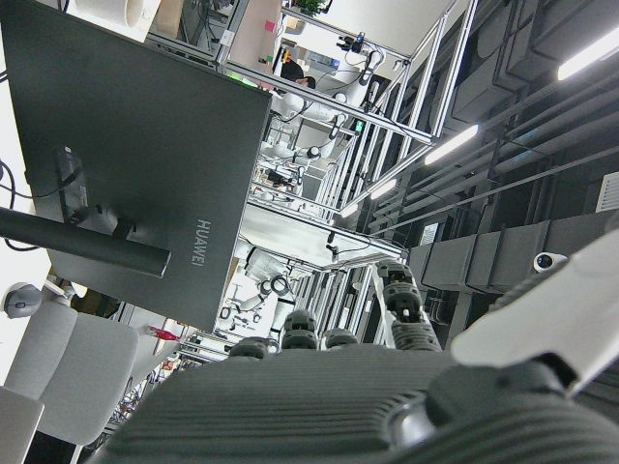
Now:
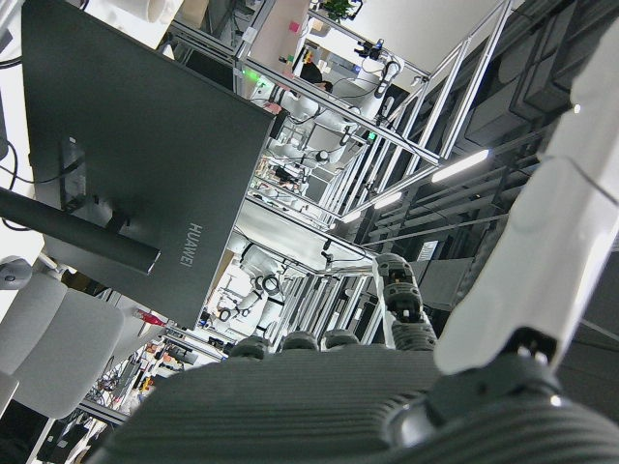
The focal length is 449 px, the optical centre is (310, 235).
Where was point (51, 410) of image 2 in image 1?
[77, 436]
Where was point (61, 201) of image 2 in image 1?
[63, 215]
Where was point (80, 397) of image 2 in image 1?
[104, 421]
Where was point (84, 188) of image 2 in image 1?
[86, 200]
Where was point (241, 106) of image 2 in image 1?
[238, 90]
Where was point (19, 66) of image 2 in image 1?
[6, 81]
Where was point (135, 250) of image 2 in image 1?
[146, 254]
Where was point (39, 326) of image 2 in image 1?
[54, 354]
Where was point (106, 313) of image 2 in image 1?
[120, 333]
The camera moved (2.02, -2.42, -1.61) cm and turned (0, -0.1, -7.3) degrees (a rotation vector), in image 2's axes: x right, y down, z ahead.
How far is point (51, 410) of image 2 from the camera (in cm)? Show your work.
In image 1: (77, 436)
Lens distortion: small
Corrected for the turn = (77, 436) rotated by (0, 0.1, 7.3) degrees = (54, 405)
Parallax in y = 405 − 410 = -5 px, too small to triangulate
Depth ≈ 154.8 cm
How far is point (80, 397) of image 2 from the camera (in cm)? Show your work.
In image 1: (104, 421)
Lens distortion: small
Corrected for the turn = (104, 421) rotated by (0, 0.1, 7.3) degrees = (83, 393)
Parallax in y = 393 − 397 = -4 px, too small to triangulate
Depth ≈ 162.0 cm
